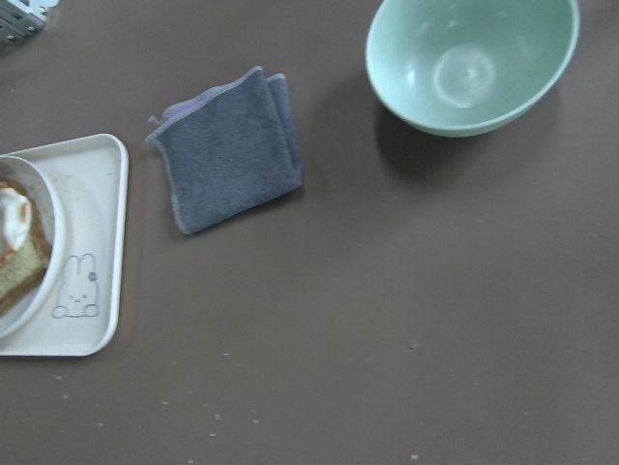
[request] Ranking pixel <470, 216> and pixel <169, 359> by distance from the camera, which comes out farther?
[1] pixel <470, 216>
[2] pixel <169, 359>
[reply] [2]
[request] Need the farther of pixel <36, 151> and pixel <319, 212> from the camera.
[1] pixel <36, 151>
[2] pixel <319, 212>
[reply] [1]
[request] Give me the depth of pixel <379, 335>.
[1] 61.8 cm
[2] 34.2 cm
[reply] [2]
